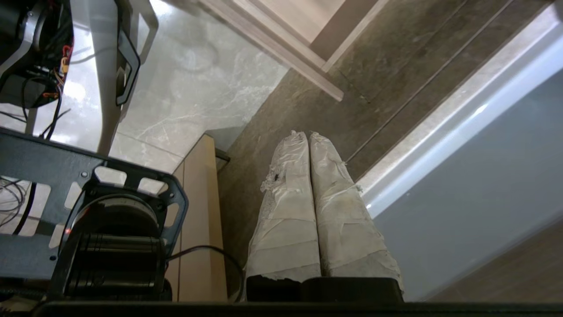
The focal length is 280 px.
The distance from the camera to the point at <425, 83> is 0.500 metres.
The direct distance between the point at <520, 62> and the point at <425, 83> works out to 0.131 metres.
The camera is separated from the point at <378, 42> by 0.649 metres.
